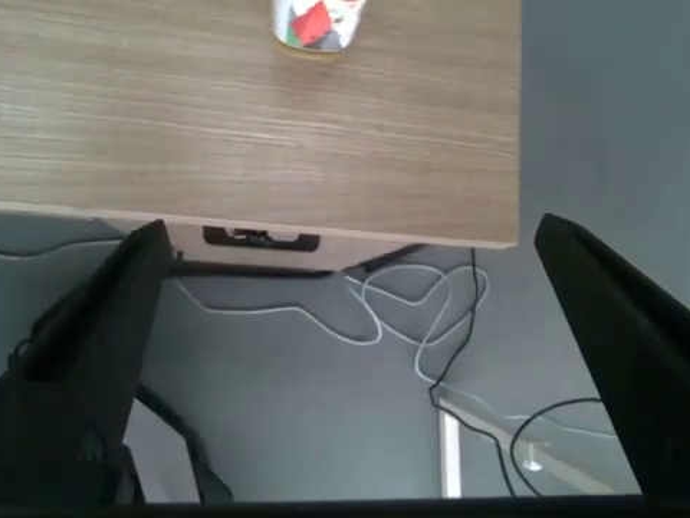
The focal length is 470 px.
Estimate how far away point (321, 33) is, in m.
0.314
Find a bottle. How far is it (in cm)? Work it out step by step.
Pixel: (316, 23)
Endpoints: (275, 25), (357, 25)
Apparent span = 357 - 275 = 82 px
Real span ~ 5.6 cm
Depth = focal length * real span / apparent span = 470 * 5.6 / 82 = 32.1 cm
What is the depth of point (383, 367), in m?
1.080
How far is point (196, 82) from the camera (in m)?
0.351
